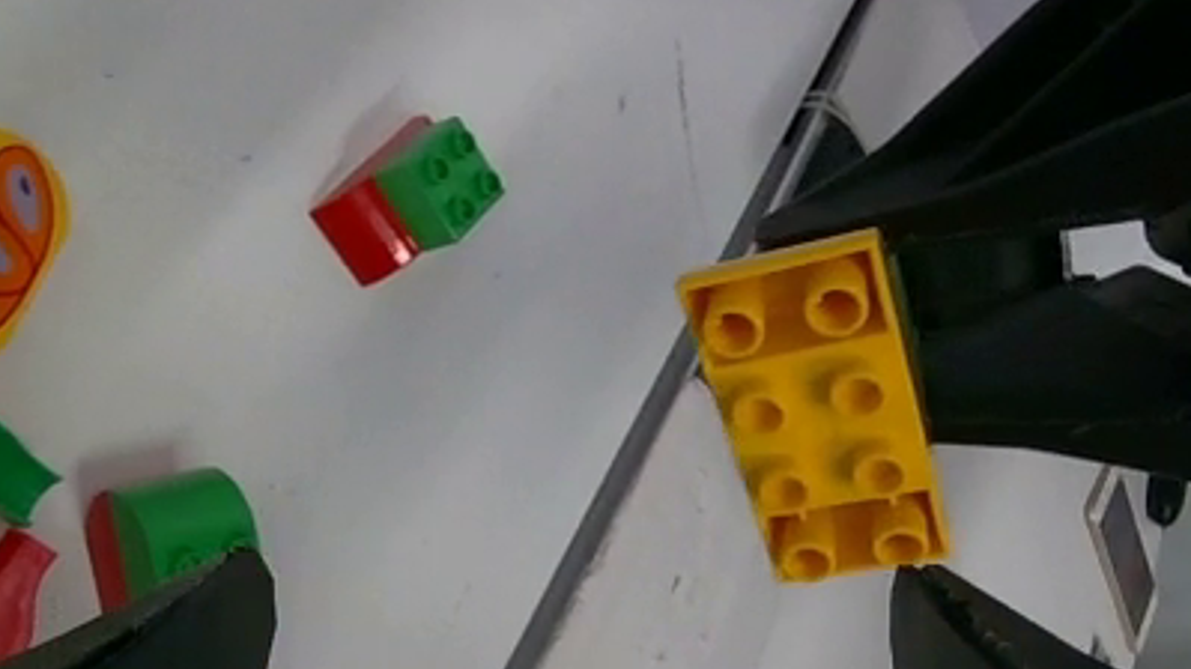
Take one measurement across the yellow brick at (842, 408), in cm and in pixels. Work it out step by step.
Real span ≈ 3.0 cm
Endpoints: (730, 436), (916, 390)
Apparent span = √((916 - 730)² + (436 - 390)²) = 192 px
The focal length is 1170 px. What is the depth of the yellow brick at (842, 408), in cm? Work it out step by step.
Distance from the camera = focal length × real span / apparent span = 1170 × 3.0 / 192 = 18.3 cm
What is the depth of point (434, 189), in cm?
38.6
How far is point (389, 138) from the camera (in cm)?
41.9
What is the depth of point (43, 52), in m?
0.329
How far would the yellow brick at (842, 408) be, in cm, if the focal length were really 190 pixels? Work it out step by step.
Distance from the camera = focal length × real span / apparent span = 190 × 3.0 / 192 = 3.0 cm
